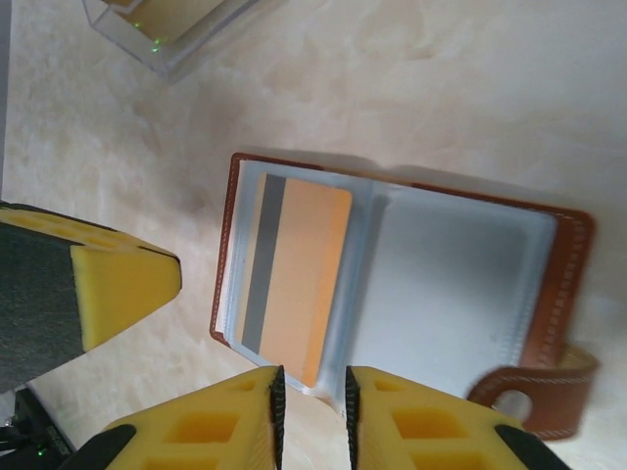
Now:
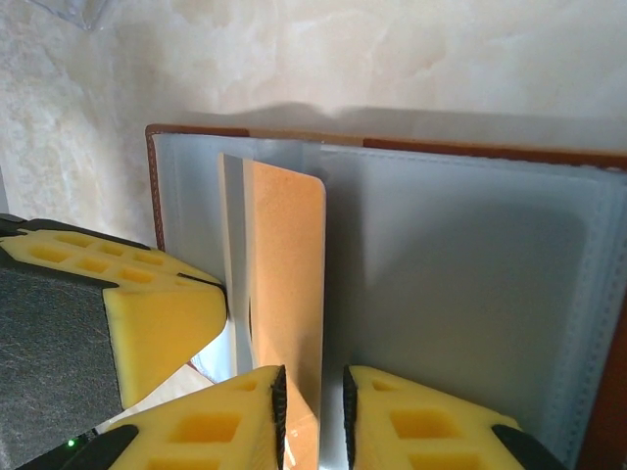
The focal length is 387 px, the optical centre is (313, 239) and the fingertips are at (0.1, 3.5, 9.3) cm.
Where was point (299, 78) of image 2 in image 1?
[361, 142]
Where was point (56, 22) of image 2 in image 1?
[133, 68]
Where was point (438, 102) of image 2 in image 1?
[449, 167]
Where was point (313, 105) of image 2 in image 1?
[370, 159]
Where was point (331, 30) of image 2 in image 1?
[386, 118]
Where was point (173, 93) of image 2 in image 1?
[251, 138]
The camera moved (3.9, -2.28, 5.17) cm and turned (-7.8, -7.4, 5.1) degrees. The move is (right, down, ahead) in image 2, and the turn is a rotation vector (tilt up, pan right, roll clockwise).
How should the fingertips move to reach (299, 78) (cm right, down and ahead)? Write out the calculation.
Same point in image 1: (361, 142)
Lens distortion: small
Without the rotation = (361, 142) rotated by (7.8, 7.4, -5.1) degrees = (404, 74)
Shift in x = 404 − 299 = 105 px
Pixels from centre = 404 − 313 = 91 px
Depth = (focal length × move right − pixels from centre × move ahead) / shift = (387 × 3.9 − 91 × 5.17) / 105 = (1509.3 − 470.47) / 105 = 1038.83 / 105 = 9.9 cm
Right of the camera = (x − centre x) × depth / focal length = (299 − 313) × 9.9 / 387 = -0.4 cm
Down from the camera = (y − centre y) × depth / focal length = (78 − 239) × 9.9 / 387 = -4.1 cm
Offset = (right, down, depth) − fingertips = (-0.4, -4.1, 9.9) − (0.1, 3.5, 9.3) = (-0.5, -7.6, 0.6) cm
Would closing now pinch that exact spot? no
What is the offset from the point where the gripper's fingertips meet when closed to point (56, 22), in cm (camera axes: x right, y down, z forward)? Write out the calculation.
Same point in image 1: (133, 68)
Lens distortion: small
Without the rotation = (133, 68) rotated by (7.8, 7.4, -5.1) degrees = (164, 27)
Shift in x = 164 − 56 = 108 px
Pixels from centre = 164 − 313 = -149 px
Depth = (focal length × move right − pixels from centre × move ahead) / shift = (387 × 3.9 − (-149) × 5.17) / 108 = (1509.3 − (-770.33)) / 108 = 2279.63 / 108 = 21.1 cm
Right of the camera ≈ -14.2 cm
Down from the camera ≈ -12.0 cm
Offset = (right, down, depth) − fingertips = (-14.2, -12.0, 21.1) − (0.1, 3.5, 9.3) = (-14.3, -15.5, 11.8) cm
Would closing now pinch that exact spot? no
